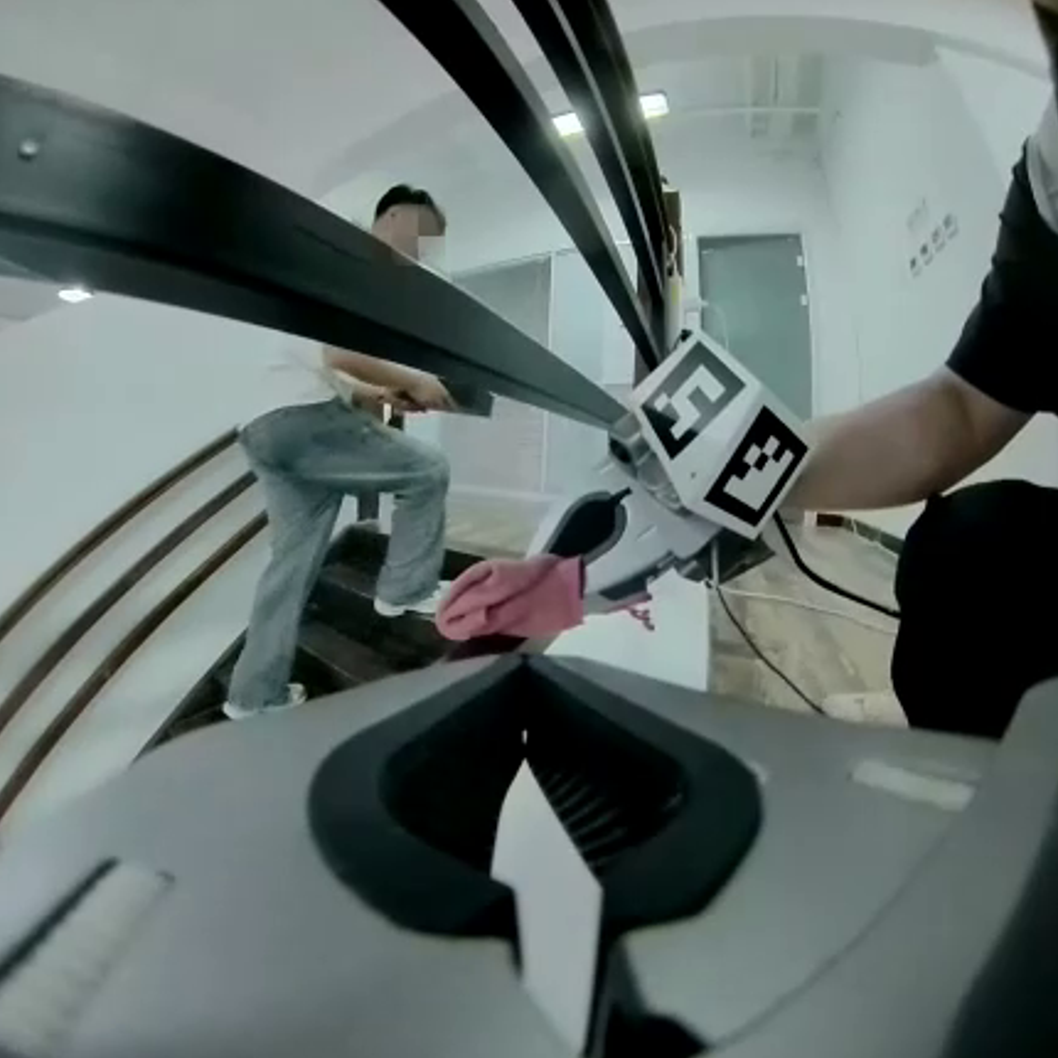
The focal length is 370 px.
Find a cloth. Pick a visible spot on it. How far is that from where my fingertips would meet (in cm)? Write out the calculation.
Where the fingertips would meet: pixel (549, 649), depth ≈ 11.0 cm
Cloth: pixel (508, 596), depth ≈ 20.7 cm
Forward = object depth − fingertip depth = 20.7 − 11.0 = 9.7 cm
Right of the fingertips ≈ -1.7 cm
Down from the fingertips ≈ 1.4 cm
Straight-line distance = √(forward² + right² + down²) = √(9.7² + (-1.7)² + 1.4²) = 9.9 cm
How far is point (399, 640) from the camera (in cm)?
110.6
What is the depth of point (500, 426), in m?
3.228
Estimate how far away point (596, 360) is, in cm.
285.4
